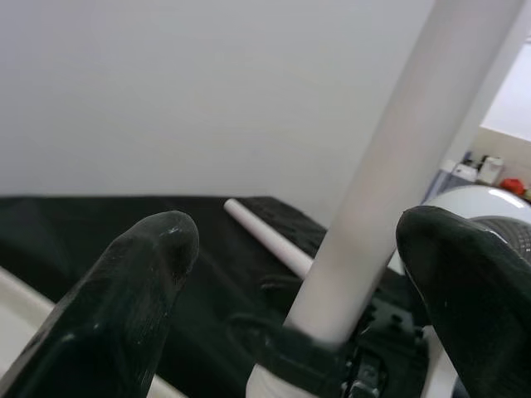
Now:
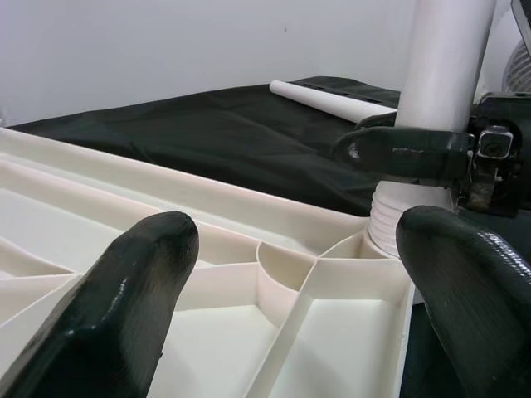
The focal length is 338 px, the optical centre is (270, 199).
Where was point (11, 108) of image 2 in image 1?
out of view
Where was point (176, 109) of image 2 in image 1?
[129, 214]
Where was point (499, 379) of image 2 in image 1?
on the gripper
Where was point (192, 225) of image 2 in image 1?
on the gripper
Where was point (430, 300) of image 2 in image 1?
on the gripper
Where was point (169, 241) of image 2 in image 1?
on the gripper
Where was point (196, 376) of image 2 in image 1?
out of view
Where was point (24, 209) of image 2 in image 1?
out of view
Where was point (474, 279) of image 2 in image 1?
on the gripper
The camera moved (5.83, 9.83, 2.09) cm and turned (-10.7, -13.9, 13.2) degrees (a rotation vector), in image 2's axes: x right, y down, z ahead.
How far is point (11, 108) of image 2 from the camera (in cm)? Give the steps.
In image 1: out of view, so can't triangulate
Depth by eye: about 43.3 cm
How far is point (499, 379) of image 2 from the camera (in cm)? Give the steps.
In image 1: it moves with the camera, so can't triangulate
Depth by eye: about 6.2 cm
